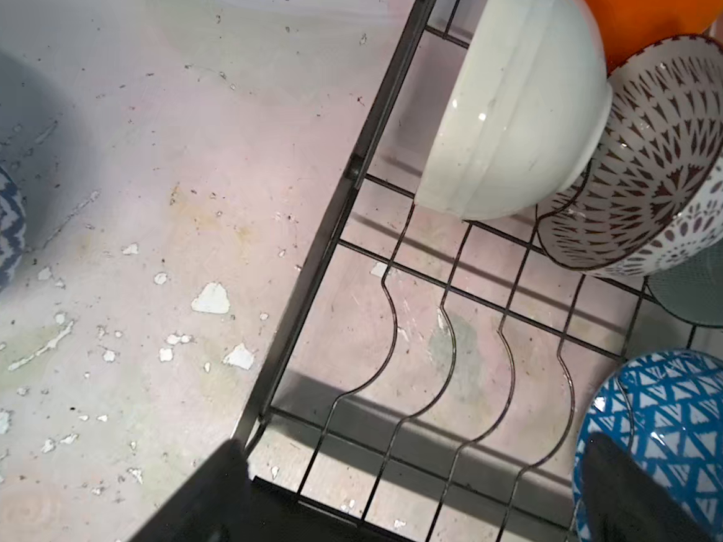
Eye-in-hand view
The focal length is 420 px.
Question: in the image, relative to the white bowl seen at column 529, row 103, is the brown-patterned bowl seen at column 686, row 108 left or right?
Answer: right

Question: Which way must the blue-and-white bowl seen at column 703, row 431 move to reach the white bowl seen at column 529, row 103, left or right?
Answer: left

Question: To get to the white bowl seen at column 529, row 103, does the blue-and-white bowl seen at column 703, row 431 need to travel up or down in the frame?
Answer: up

Question: To get to the brown-patterned bowl seen at column 686, row 108, does the blue-and-white bowl seen at column 703, row 431 need to travel up or down in the frame?
Answer: up

